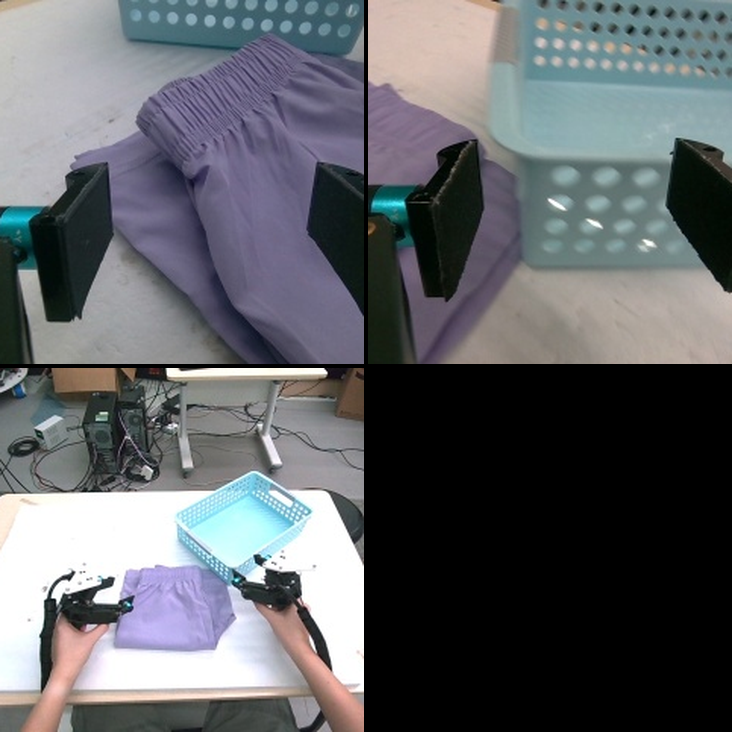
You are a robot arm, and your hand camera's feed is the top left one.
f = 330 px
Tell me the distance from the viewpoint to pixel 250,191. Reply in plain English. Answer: Estimated at 16.4 centimeters.
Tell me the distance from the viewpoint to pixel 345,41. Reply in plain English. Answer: Estimated at 26.6 centimeters.
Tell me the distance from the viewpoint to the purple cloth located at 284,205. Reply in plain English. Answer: Estimated at 16.4 centimeters.
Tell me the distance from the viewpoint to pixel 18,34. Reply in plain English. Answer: Estimated at 29.3 centimeters.
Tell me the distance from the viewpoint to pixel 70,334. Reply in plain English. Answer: Estimated at 12.5 centimeters.
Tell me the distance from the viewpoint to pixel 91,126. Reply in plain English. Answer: Estimated at 20.9 centimeters.
